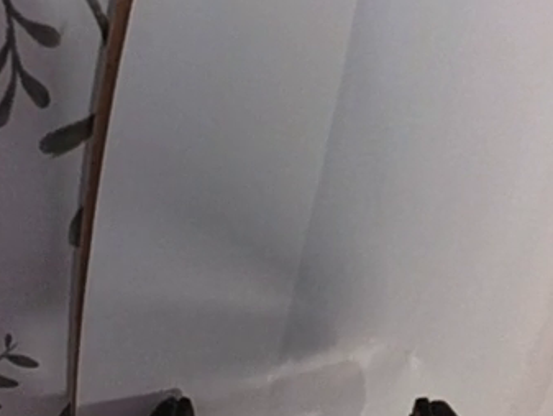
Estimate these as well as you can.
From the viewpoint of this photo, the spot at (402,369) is 12.3 cm away.
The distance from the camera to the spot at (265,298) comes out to 10.4 cm.
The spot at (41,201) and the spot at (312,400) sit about 6.8 cm from each other.
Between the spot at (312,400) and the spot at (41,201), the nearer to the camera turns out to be the spot at (41,201).
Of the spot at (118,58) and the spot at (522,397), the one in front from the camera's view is the spot at (118,58).
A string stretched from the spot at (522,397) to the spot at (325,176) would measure 9.7 cm.
